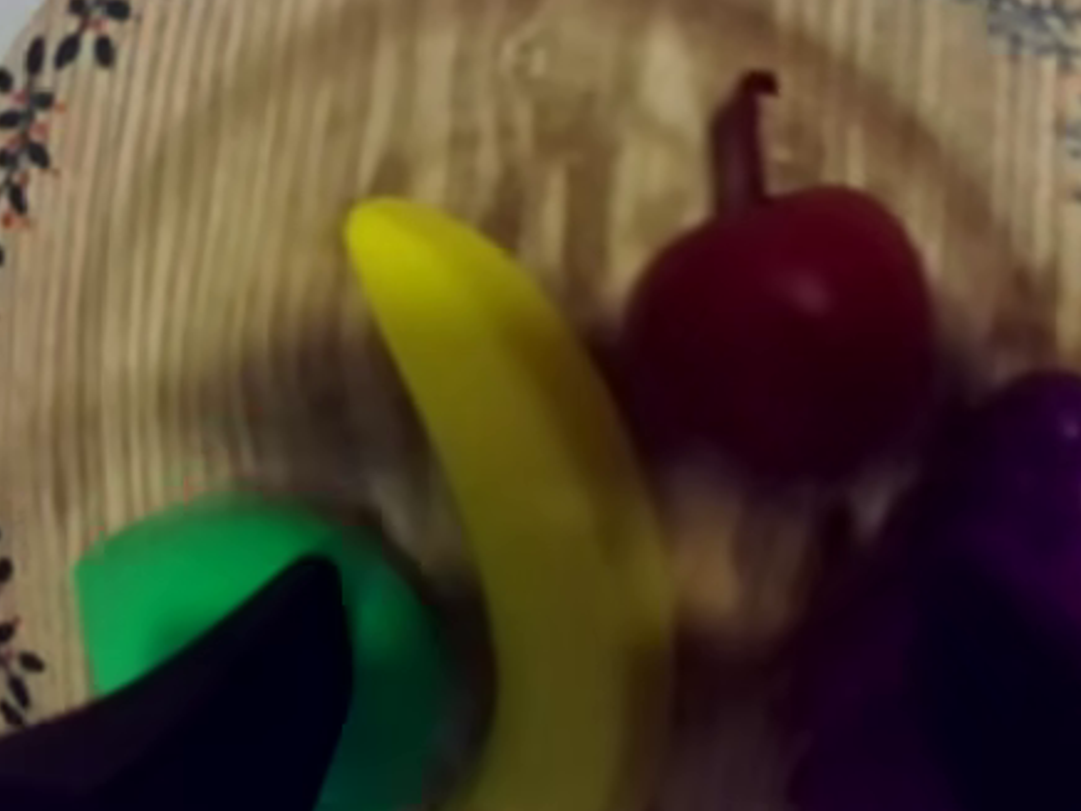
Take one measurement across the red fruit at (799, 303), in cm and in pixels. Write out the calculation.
True span ~ 5.0 cm
Edges: (728, 456), (853, 189)
Apparent span = sqrt((853 - 728)**2 + (456 - 189)**2) = 295 px
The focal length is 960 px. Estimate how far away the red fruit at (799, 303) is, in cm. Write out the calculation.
Depth = focal length * true span / apparent span = 960 * 5.0 / 295 = 16.3 cm
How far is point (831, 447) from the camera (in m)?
0.159
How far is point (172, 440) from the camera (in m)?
0.200
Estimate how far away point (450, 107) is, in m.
0.191
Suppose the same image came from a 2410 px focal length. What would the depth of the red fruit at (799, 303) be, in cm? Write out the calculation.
Depth = focal length * true span / apparent span = 2410 * 5.0 / 295 = 40.8 cm
